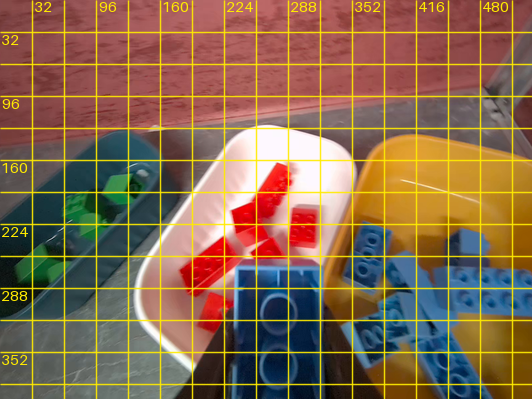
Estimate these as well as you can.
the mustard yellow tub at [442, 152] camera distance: 231 mm
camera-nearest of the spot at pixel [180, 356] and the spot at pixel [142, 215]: The spot at pixel [180, 356]
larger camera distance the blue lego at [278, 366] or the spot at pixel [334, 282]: The spot at pixel [334, 282]
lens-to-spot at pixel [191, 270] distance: 264 mm
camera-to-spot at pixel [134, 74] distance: 385 mm
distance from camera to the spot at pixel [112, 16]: 313 mm
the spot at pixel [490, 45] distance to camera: 305 mm
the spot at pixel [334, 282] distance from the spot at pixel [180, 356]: 147 mm
